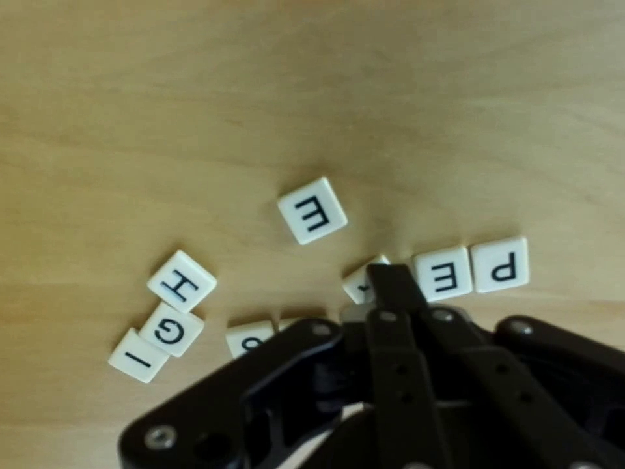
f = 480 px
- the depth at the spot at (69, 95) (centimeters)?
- 14.9 centimeters.
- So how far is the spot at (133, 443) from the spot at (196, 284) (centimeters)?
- 9.3 centimeters.
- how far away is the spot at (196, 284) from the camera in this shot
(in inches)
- 6.8 inches.
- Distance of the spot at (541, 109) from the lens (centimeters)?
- 15.3 centimeters.
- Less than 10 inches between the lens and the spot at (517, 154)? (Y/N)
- Y.
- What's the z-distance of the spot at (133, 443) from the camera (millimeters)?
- 82 millimeters.
